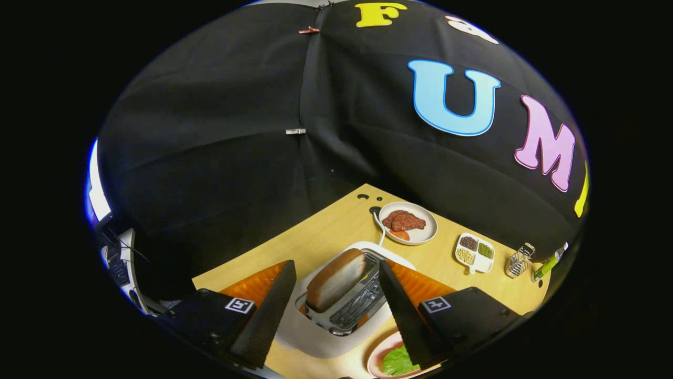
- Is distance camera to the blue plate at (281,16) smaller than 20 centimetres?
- I'd need a view that shows the blue plate, and this one doesn't.
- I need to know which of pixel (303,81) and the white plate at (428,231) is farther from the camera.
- My answer is pixel (303,81).
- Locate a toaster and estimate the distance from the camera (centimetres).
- (349,308), 15.6 centimetres
